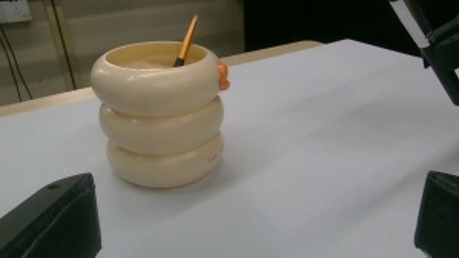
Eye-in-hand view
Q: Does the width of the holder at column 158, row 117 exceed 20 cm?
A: no
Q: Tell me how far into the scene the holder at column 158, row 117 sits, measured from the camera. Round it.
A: 24 cm
